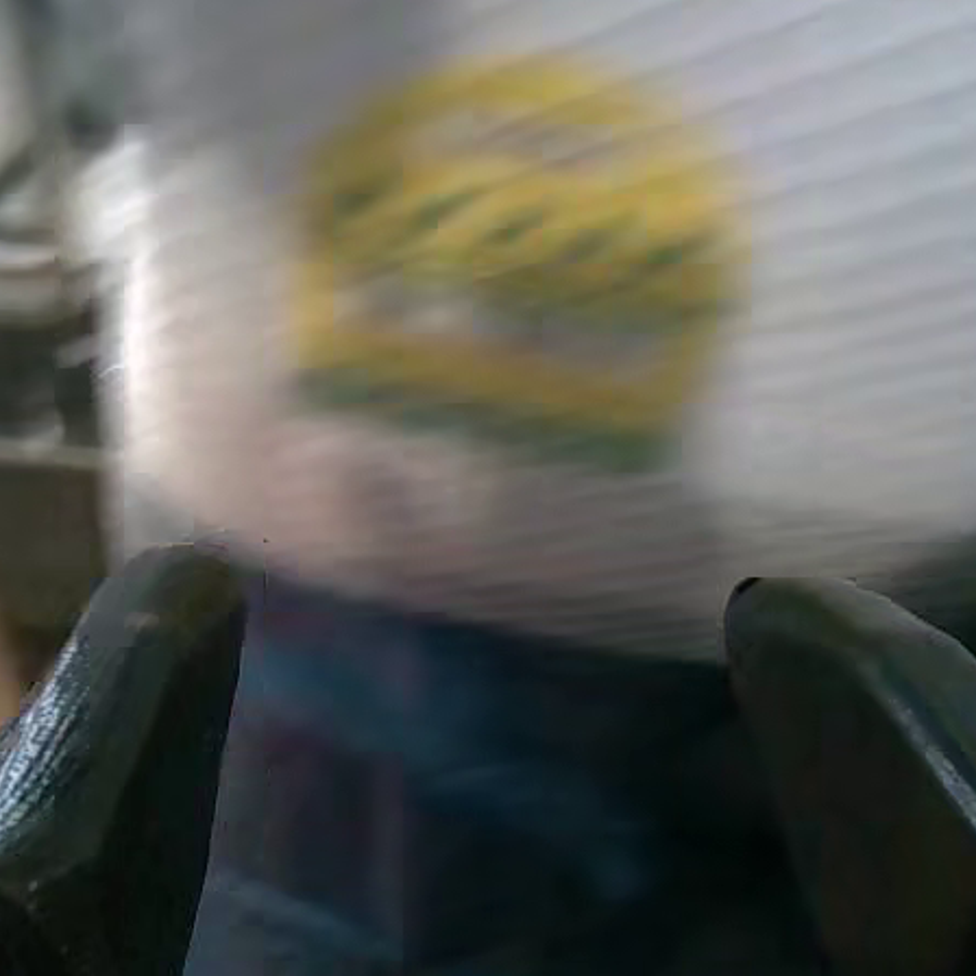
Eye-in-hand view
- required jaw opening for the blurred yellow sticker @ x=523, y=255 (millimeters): 82
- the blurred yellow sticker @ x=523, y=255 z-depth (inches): 7
